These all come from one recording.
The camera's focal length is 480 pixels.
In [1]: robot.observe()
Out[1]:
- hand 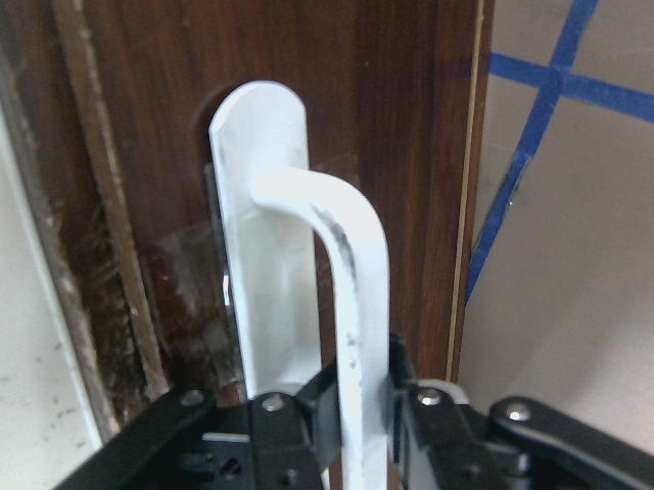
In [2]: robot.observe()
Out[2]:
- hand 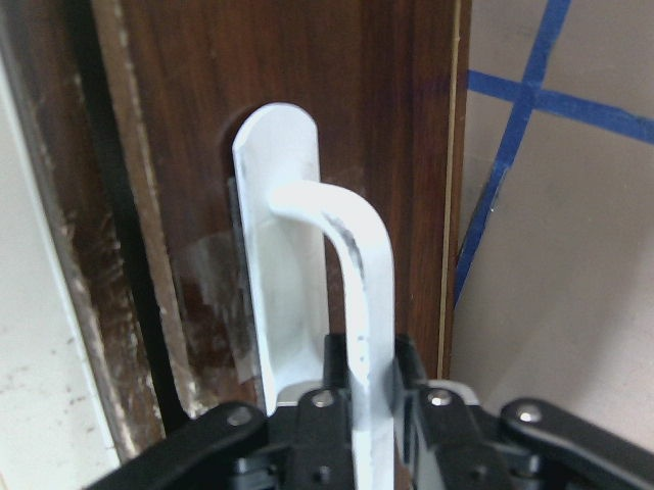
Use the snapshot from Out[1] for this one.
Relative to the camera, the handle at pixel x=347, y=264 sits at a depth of 11.3 centimetres.
